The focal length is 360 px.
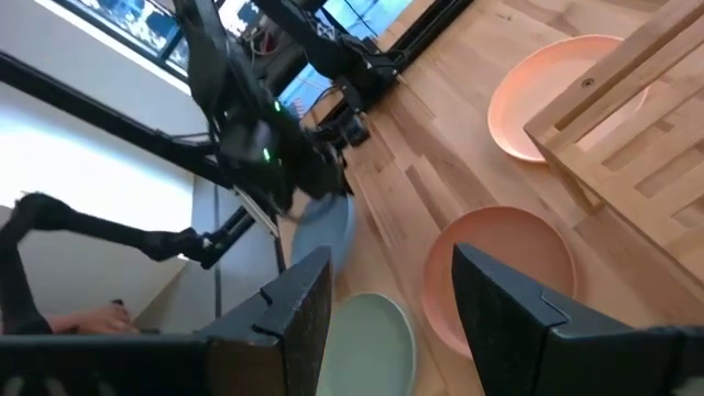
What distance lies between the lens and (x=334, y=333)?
56.6 cm

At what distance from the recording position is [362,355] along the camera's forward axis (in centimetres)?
51.7

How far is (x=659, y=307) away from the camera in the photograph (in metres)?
0.325

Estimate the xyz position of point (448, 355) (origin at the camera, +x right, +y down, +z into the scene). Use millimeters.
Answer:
(109, 193, 435)

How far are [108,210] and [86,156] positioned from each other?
20.00 inches

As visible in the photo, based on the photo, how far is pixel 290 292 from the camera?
0.072m

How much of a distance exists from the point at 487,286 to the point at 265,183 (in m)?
0.367

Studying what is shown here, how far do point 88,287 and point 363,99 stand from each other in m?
3.249

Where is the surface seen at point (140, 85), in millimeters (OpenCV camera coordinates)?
(-2010, -1039, 3244)

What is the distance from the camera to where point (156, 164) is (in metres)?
3.441

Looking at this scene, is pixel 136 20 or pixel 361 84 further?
pixel 136 20

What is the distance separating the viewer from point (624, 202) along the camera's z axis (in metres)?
0.229

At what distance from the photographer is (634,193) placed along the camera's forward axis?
0.746ft

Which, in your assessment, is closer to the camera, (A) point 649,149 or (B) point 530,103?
(A) point 649,149

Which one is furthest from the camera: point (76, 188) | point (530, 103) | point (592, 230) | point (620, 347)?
point (76, 188)

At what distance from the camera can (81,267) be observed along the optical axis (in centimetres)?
278.6

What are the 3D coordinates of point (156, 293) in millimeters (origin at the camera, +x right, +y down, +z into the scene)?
(-1836, 859, 3208)

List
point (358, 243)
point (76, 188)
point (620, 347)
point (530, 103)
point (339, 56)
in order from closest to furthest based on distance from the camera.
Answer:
point (620, 347) < point (530, 103) < point (358, 243) < point (339, 56) < point (76, 188)

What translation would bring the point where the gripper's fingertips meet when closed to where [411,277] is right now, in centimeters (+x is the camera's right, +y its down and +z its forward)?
(6.6, 9.6, 40.8)

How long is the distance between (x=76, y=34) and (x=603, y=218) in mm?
3900

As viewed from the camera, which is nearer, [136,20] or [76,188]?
[76,188]

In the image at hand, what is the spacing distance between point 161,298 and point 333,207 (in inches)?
128.38

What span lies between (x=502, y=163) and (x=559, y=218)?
0.373ft

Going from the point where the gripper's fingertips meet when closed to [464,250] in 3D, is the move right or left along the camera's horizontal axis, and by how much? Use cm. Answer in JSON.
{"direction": "right", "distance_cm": 1.9}

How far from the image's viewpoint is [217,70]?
405 mm

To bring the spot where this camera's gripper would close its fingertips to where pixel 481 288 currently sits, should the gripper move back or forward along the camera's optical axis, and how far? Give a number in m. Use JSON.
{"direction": "back", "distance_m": 0.026}

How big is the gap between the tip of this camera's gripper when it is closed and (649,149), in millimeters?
223
